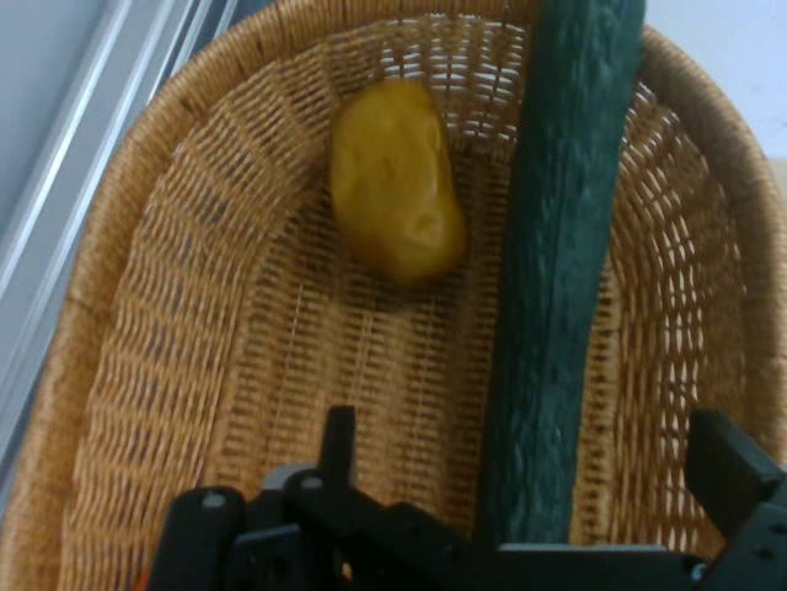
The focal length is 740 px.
Question: How long is the yellow potato in actual size in cm? Round it. Write numbers in words.
Answer: Nine centimetres

Question: How far apart are the yellow potato at (395, 185) and the basket at (159, 282) in real space, point to point in cm? Round it. Write numbers in words.
Answer: Eleven centimetres

Question: Tell me how wide the yellow potato is. Use cm. Round it. Write numbers in words.
Answer: Five centimetres

Question: Which object has the greater depth, the long dark green cucumber or the basket?
Answer: The basket

Question: What's the distance from my viewpoint to the yellow potato in cm? Round it. Write numbers in words.
Answer: Thirty-one centimetres

